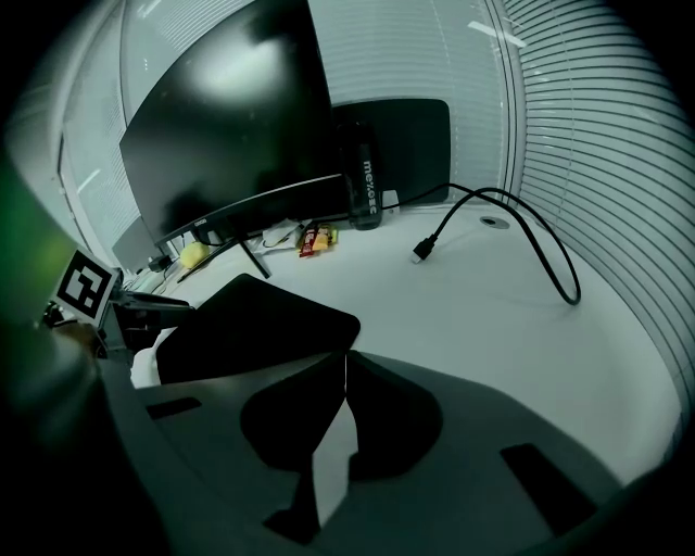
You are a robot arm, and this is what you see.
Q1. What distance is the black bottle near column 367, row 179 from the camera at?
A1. 26.5 centimetres

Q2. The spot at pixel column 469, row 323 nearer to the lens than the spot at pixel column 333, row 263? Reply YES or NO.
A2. YES

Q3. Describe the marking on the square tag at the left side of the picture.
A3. a black and white fiducial marker pattern

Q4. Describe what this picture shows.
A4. A fisheye view from a gripper shows a white desk with a curved black monitor, a dark bottle, a black cable, some small colourful packets and a black mat, with window blinds to the right.

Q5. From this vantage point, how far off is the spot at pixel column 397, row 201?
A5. 35.7 centimetres

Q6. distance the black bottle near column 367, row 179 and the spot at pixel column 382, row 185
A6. 9.4 centimetres

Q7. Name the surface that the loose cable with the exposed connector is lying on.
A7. the white desk

